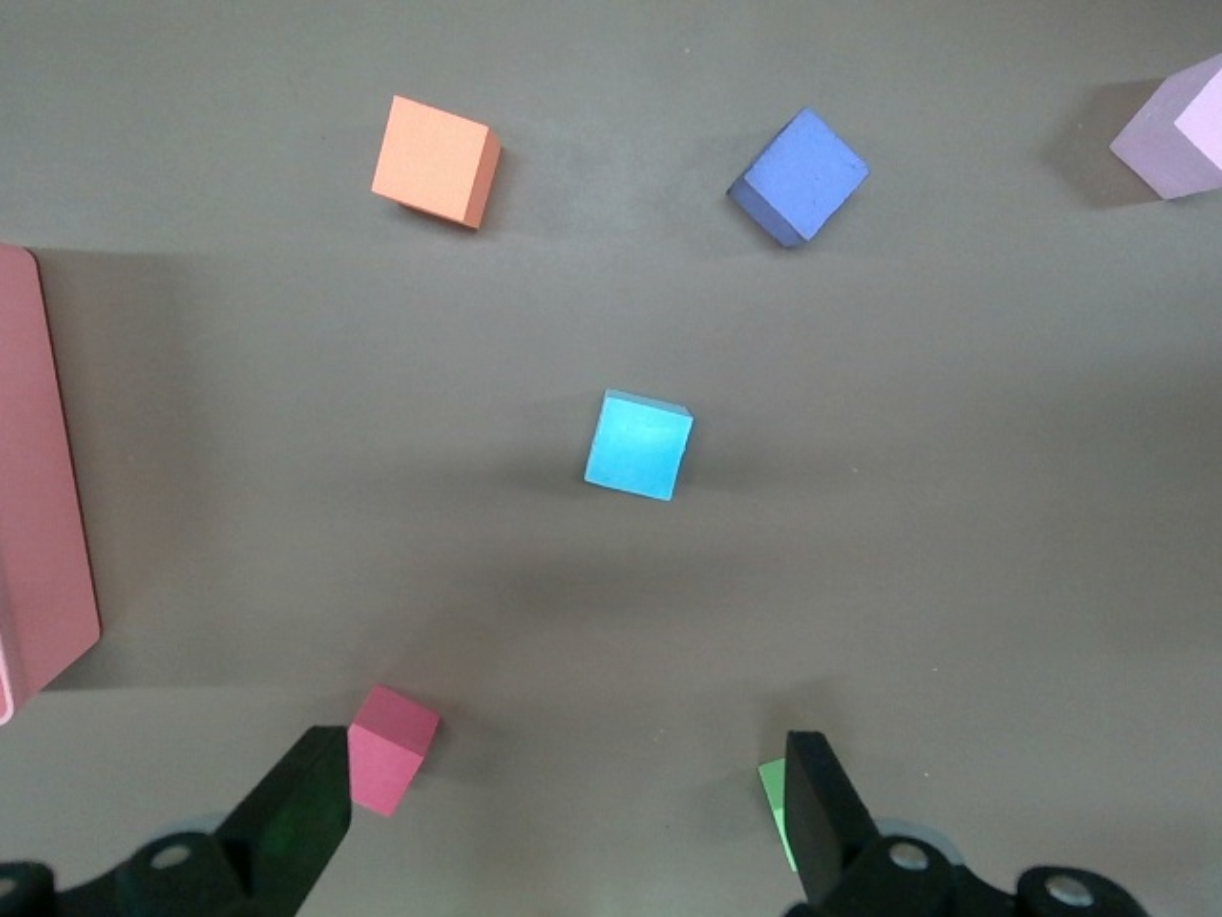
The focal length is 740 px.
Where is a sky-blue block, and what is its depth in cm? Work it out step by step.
Position in the image: (642, 430)
Edges: (627, 492), (650, 399)
Apparent size = sqrt((650 - 627)^2 + (492 - 399)^2) = 96 px
Actual size ≈ 6.5 cm
Distance from the camera = focal length * actual size / apparent size = 740 * 6.5 / 96 = 50.1 cm
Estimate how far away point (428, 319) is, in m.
0.538
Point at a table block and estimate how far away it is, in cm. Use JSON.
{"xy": [48, 602], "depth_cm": 51.8}
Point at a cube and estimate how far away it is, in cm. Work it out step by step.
Position in the image: (1169, 144)
Edges: (1166, 81), (1166, 197)
Apparent size = 197 - 81 = 116 px
Actual size ≈ 7.6 cm
Distance from the camera = focal length * actual size / apparent size = 740 * 7.6 / 116 = 48.5 cm
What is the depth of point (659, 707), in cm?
60.8
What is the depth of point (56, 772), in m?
0.607
